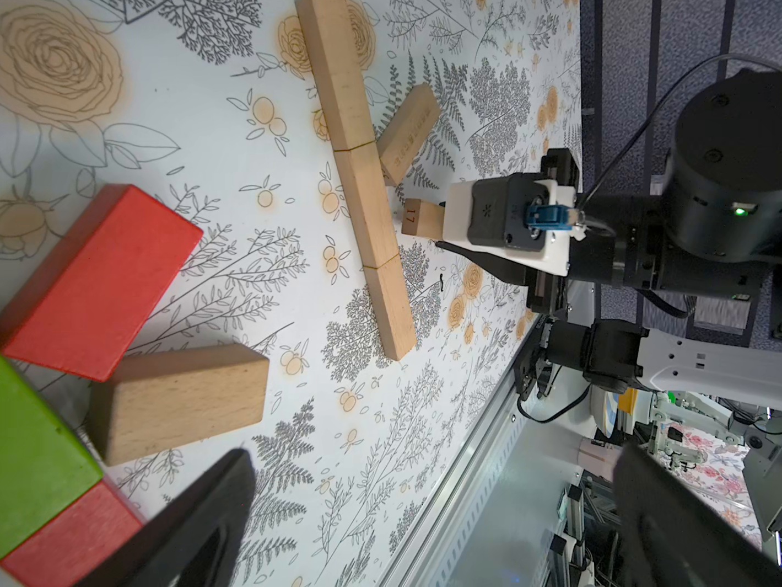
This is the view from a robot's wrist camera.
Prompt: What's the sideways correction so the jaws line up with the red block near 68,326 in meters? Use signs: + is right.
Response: -0.115

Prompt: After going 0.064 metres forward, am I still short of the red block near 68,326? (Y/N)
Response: N

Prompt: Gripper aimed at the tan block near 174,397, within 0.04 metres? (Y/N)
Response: N

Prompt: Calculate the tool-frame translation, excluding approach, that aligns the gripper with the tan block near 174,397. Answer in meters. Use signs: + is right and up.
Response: (-0.100, -0.025)

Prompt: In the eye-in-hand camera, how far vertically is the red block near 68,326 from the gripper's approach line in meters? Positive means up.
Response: 0.015

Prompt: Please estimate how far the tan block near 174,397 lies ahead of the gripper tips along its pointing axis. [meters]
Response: 0.044

